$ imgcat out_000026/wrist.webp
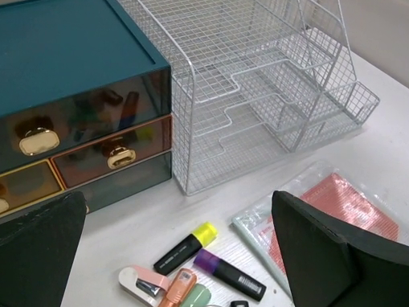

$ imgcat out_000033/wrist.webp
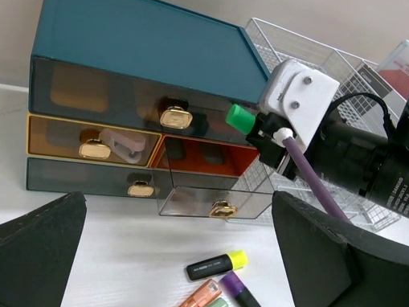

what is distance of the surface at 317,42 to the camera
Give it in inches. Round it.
about 27 inches

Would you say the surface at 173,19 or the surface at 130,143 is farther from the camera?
the surface at 173,19

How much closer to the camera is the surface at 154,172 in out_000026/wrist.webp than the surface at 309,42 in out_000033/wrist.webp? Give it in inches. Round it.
7 inches

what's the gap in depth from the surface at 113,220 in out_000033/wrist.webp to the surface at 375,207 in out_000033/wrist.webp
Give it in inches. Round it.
about 12 inches

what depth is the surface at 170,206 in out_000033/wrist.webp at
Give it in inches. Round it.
about 16 inches

